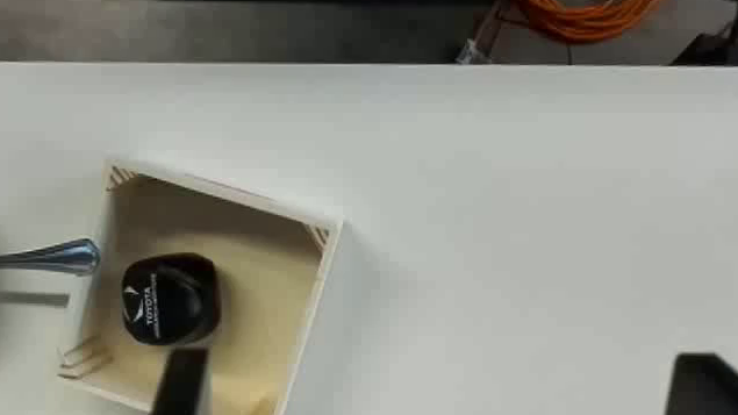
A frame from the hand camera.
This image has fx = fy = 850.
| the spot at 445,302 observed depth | 52.1 cm |
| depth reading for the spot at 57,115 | 51.4 cm |
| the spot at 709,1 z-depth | 137.7 cm |
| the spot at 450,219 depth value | 51.9 cm |
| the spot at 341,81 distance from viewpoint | 51.4 cm |
